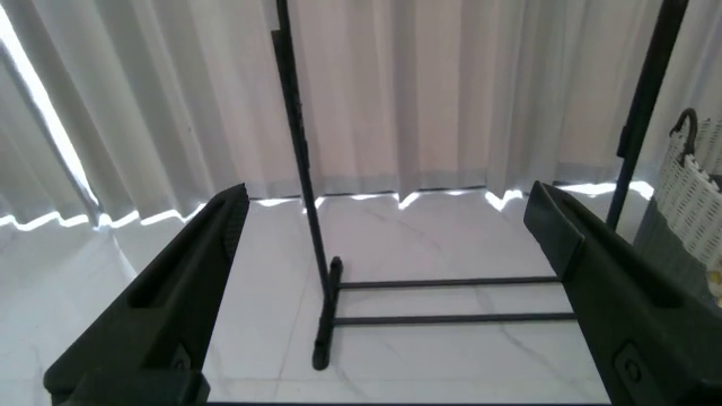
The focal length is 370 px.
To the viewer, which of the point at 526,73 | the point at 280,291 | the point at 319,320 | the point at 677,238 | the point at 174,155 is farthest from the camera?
the point at 174,155

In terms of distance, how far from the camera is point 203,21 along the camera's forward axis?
126.1cm

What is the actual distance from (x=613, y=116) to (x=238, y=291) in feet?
4.84

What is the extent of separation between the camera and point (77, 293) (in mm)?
1206

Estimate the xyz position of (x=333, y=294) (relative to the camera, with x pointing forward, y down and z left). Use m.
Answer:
(1.073, 0.263, 0.078)

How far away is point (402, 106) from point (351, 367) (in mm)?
924

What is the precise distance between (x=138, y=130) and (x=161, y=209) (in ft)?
1.17

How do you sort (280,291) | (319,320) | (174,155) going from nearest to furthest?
(319,320) < (280,291) < (174,155)

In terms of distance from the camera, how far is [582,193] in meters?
1.48

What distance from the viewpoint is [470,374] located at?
2.793 feet

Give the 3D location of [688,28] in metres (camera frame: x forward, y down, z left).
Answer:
(1.185, -0.575, -1.066)

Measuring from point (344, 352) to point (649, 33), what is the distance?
1.40 m

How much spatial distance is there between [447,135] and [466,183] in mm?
235

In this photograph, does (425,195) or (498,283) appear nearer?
(498,283)

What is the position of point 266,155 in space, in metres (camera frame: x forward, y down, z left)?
(1.530, -0.211, 0.390)

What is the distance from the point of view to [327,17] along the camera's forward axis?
4.106 ft

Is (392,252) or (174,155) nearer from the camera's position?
(392,252)

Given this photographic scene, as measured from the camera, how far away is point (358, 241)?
4.388 ft

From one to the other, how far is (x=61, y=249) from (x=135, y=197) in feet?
1.08

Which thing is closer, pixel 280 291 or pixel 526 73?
pixel 280 291

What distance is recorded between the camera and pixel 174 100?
137.9 cm

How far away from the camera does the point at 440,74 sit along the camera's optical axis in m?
1.33

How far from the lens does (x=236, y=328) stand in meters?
1.03
